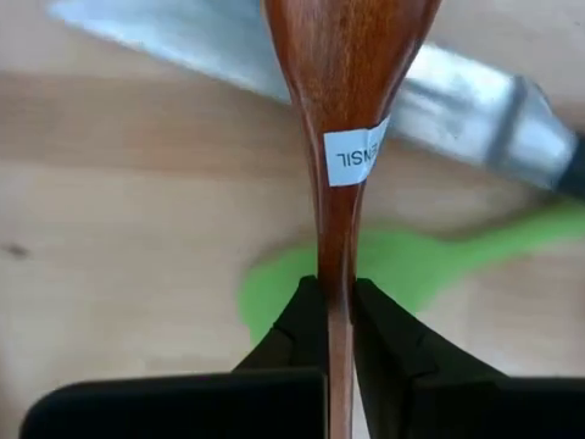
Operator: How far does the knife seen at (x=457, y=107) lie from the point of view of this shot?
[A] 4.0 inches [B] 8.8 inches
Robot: A
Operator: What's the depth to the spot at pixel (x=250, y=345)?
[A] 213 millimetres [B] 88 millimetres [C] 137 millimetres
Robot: C
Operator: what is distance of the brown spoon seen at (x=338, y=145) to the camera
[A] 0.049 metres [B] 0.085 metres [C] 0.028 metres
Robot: B
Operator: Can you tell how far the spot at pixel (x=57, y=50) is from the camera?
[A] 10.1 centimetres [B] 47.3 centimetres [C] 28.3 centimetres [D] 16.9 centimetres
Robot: A
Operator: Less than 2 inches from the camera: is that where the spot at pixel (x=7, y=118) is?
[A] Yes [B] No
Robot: B
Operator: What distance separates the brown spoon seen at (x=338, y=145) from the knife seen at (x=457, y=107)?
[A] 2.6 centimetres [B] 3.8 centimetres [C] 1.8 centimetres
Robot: B
